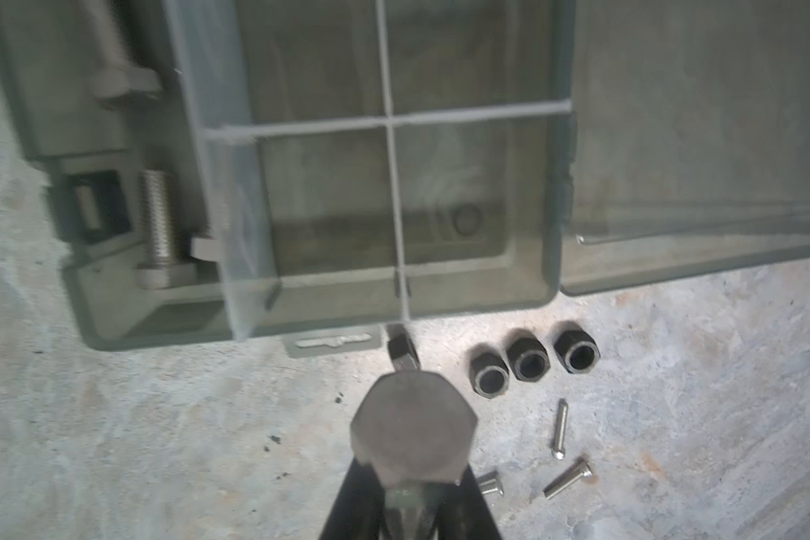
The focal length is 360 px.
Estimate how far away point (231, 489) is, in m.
0.23
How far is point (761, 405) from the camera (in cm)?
23.9
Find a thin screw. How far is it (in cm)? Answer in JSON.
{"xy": [579, 472], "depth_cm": 23.8}
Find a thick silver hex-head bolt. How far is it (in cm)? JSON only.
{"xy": [415, 420], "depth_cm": 7.3}
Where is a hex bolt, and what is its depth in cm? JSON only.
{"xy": [164, 271], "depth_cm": 16.3}
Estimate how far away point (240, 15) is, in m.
0.16
